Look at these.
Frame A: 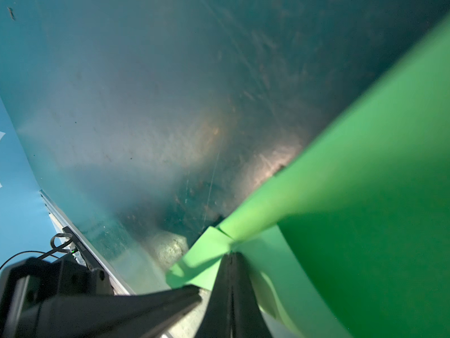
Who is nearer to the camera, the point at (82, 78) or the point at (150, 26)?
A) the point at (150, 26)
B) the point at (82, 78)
A
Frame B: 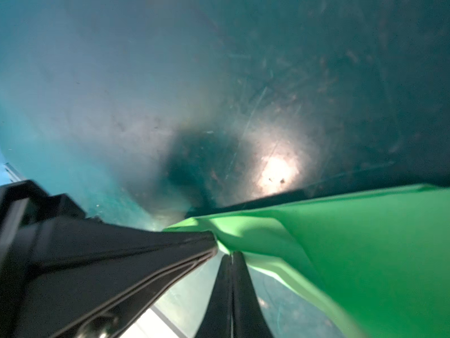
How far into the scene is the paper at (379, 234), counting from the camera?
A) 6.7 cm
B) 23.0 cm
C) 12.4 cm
A
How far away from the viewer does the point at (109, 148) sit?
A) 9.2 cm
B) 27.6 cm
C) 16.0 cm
C
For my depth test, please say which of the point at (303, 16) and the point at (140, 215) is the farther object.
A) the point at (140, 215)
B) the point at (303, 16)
A
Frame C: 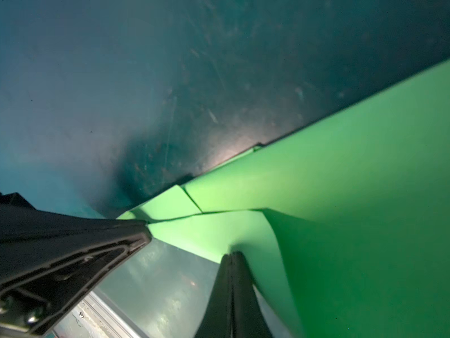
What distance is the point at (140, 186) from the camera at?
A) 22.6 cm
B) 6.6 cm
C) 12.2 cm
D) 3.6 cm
C
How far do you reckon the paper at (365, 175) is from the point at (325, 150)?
1.4 cm.
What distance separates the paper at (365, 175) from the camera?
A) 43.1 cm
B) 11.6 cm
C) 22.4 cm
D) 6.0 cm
D
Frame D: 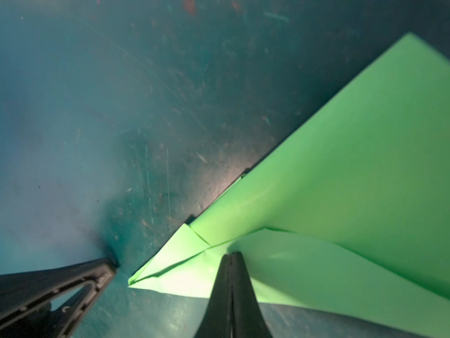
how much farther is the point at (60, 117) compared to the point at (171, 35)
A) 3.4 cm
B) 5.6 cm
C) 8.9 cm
B
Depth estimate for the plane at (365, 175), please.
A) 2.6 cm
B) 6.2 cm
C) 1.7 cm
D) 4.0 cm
B
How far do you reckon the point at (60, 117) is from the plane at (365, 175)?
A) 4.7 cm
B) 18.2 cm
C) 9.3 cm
B
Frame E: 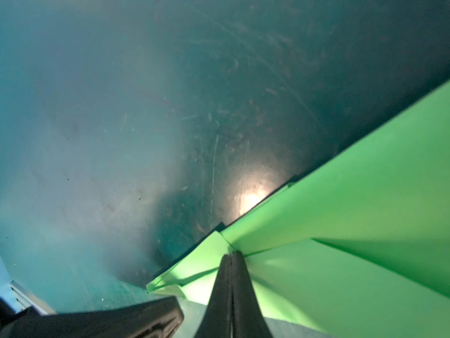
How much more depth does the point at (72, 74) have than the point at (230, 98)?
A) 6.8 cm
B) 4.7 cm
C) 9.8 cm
B
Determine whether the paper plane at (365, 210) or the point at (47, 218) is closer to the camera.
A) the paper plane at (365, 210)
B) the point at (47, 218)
A
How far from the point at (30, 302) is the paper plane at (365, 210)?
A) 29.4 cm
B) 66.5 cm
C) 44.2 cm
B
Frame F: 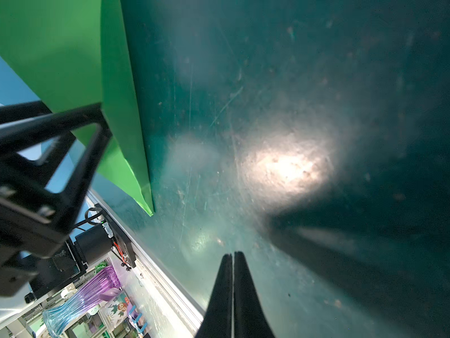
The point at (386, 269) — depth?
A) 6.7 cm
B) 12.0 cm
A
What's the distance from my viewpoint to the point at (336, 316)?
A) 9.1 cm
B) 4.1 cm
A
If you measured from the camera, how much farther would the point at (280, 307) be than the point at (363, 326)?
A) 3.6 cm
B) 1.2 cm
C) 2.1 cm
A
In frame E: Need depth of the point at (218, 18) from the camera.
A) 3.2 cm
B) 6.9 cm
B
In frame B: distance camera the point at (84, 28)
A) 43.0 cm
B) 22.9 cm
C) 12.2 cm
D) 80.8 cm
C
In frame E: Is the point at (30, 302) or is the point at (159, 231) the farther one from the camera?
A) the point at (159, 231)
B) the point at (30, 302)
B
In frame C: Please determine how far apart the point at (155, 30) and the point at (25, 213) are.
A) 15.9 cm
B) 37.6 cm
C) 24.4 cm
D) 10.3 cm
D
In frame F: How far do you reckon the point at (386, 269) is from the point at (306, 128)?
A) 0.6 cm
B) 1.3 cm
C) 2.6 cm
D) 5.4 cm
D
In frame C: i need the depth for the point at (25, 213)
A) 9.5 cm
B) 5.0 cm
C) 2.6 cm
A
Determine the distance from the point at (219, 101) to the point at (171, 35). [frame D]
3.4 cm.
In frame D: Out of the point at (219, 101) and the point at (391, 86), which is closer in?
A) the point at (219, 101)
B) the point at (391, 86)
B
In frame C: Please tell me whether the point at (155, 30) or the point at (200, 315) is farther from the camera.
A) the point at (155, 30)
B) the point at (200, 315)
B
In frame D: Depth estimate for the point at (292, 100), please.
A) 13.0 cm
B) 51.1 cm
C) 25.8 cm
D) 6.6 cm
D
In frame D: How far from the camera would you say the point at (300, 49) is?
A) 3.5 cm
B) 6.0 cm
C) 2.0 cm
B
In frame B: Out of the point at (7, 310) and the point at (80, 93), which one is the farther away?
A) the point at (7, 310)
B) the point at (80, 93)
B
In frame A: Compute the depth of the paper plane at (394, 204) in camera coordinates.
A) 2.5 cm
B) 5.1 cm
B
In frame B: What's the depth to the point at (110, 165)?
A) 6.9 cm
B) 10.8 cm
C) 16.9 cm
C
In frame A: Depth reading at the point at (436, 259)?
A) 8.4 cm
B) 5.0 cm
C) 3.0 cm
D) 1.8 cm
B
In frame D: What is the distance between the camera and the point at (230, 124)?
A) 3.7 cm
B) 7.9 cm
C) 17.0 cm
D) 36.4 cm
B
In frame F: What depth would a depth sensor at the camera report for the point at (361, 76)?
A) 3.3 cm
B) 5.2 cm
B
